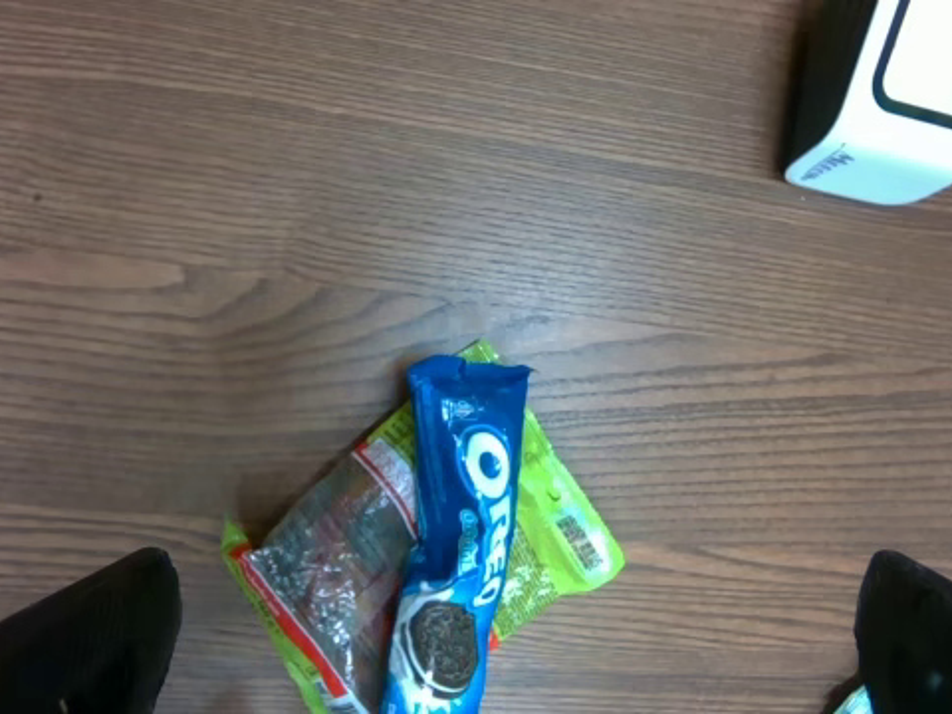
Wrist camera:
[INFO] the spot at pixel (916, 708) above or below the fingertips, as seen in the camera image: below
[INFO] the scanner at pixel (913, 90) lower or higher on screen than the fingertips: higher
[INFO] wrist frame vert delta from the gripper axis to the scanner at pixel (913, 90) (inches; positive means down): -2.1
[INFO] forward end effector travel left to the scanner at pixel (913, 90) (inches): 10.9
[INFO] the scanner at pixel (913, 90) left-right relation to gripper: right
